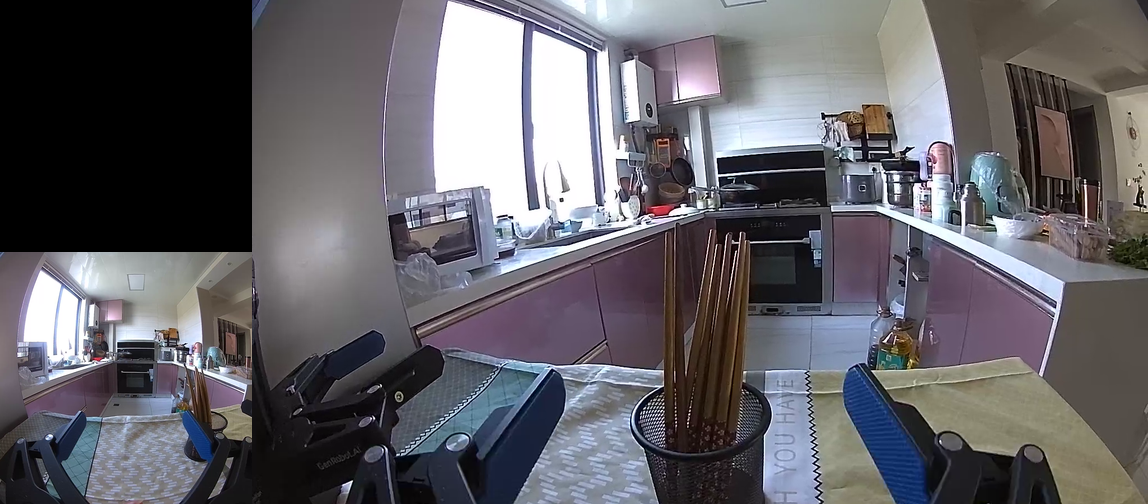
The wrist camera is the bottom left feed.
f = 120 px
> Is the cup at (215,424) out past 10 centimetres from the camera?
yes
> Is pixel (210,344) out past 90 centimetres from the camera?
yes
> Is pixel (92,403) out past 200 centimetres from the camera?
no
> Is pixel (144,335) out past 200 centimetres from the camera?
yes
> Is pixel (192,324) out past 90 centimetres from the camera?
yes
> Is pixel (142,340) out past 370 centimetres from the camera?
no
